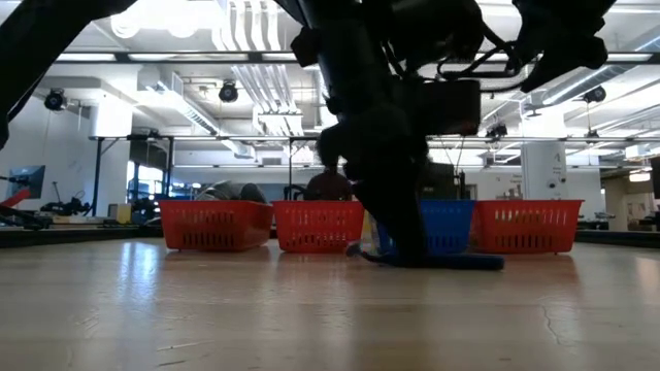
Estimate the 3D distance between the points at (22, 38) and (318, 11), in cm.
31.0
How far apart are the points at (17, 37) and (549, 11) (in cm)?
56.2
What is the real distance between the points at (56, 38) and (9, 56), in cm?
4.6
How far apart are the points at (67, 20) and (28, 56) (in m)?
0.06
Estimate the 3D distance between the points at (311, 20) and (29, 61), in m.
0.31
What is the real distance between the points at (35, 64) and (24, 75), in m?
0.02
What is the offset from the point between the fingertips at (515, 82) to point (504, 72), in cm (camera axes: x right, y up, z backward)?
-2.3, 0.7, 1.9
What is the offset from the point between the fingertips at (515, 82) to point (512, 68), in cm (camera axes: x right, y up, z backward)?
-1.9, 1.0, 2.7
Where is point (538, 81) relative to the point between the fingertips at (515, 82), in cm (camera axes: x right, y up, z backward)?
3.4, 0.3, -0.5
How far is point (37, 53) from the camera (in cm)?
36.6
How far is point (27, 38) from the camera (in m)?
0.35
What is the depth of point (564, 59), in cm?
43.5
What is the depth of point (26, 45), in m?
0.35
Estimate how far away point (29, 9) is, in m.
0.35
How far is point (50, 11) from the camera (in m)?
0.35
